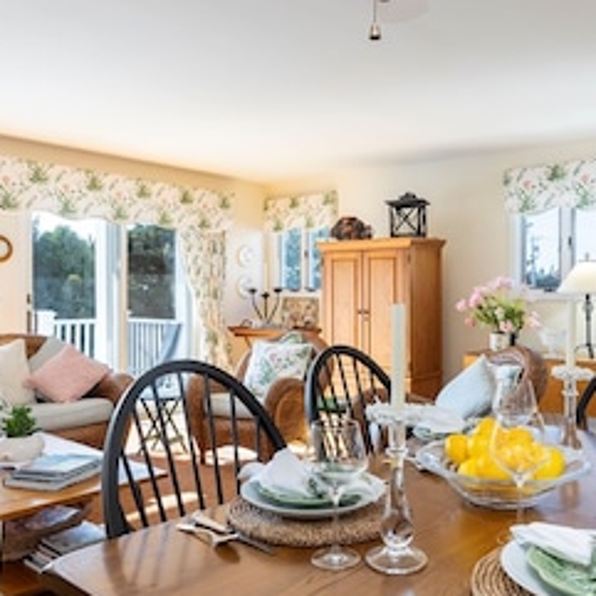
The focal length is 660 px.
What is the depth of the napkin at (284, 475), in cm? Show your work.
Endpoints: (255, 464), (319, 497)
Actual size: about 13.9 cm
Apparent size = sqrt((319 - 255)^2 + (497 - 464)^2) = 72 px
Depth = focal length * actual size / apparent size = 660 * 13.9 / 72 = 127.4 cm
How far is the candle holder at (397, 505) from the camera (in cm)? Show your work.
Endpoints: (406, 405), (383, 574)
Actual size: about 27.8 cm
Apparent size = sqrt((406 - 383)^2 + (574 - 405)^2) = 171 px
Depth = focal length * actual size / apparent size = 660 * 27.8 / 171 = 107.3 cm
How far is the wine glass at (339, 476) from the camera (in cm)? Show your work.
Endpoints: (340, 412), (340, 570)
Actual size: about 30.0 cm
Apparent size = 570 - 412 = 158 px
Depth = focal length * actual size / apparent size = 660 * 30.0 / 158 = 125.3 cm
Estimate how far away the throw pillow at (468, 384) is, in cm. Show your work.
Endpoints: (476, 357), (475, 417)
Actual size: about 27.6 cm
Apparent size = sqrt((476 - 475)^2 + (417 - 357)^2) = 60 px
Depth = focal length * actual size / apparent size = 660 * 27.6 / 60 = 303.6 cm
